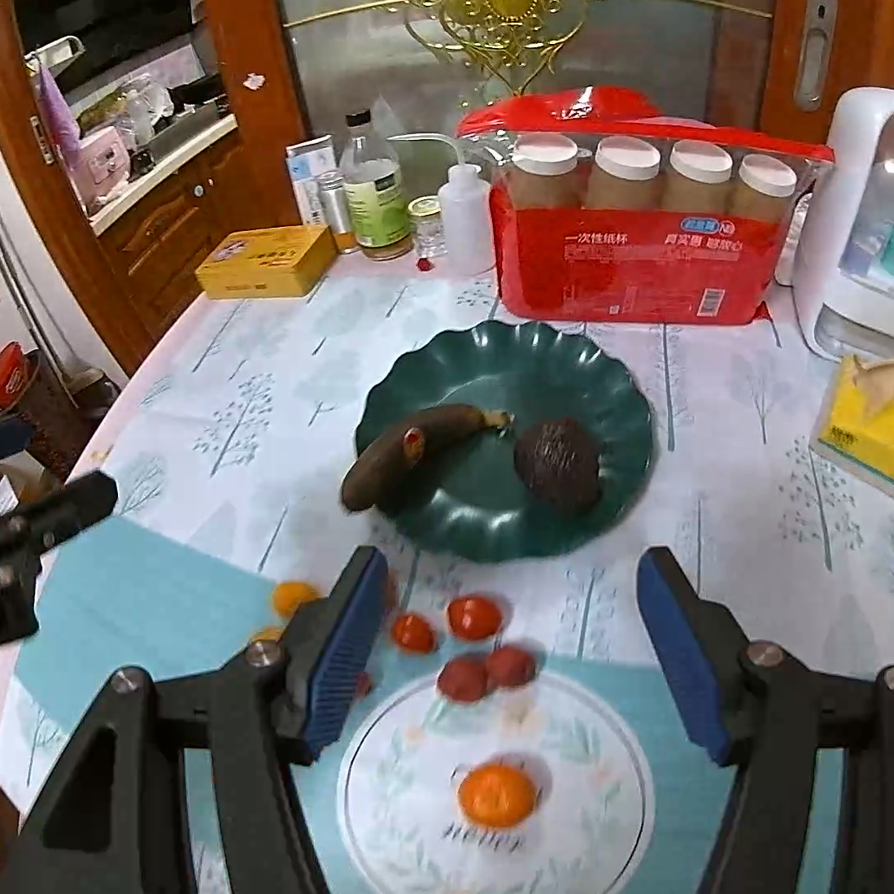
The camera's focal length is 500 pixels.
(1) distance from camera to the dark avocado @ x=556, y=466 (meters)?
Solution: 0.336 meters
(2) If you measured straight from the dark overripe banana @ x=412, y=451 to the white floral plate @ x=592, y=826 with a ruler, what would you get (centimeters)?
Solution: 29.2 centimeters
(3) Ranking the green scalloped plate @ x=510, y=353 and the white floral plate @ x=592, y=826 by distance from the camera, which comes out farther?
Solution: The green scalloped plate
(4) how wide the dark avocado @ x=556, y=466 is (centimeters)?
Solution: 5.9 centimeters
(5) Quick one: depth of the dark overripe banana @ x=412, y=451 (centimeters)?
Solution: 36.4 centimeters
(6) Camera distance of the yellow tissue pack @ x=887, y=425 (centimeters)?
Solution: 33.2 centimeters
